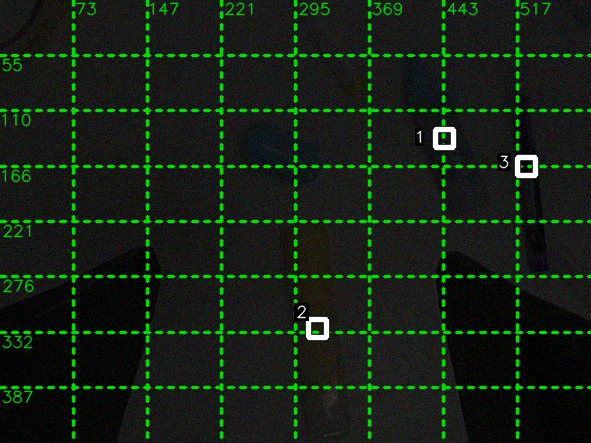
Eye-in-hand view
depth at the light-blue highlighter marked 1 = 0.305 m
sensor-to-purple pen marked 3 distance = 0.317 m
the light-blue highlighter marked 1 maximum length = 0.104 m
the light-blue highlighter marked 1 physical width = 0.025 m
